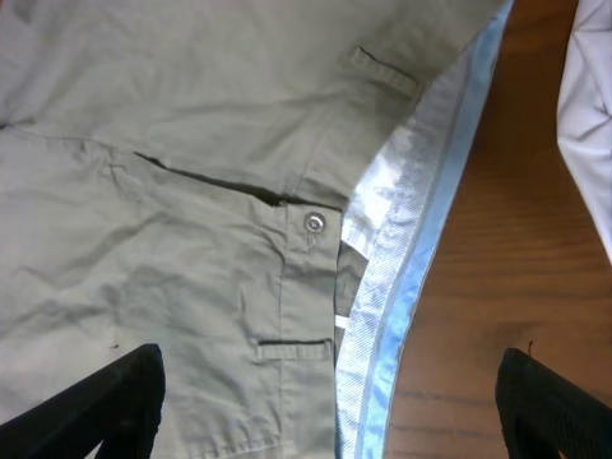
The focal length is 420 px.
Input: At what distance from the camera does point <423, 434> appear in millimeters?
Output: Maybe 268 mm.
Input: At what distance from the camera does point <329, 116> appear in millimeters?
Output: Maybe 289 mm.
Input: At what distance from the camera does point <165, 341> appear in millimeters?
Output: Maybe 304 mm.
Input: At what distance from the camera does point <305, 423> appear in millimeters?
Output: Maybe 282 mm.
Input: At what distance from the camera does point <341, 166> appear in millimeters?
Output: Maybe 286 mm.
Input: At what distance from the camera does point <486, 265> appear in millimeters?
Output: Maybe 265 mm.
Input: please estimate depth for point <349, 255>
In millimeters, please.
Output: The camera is 281 mm from point <349, 255>.
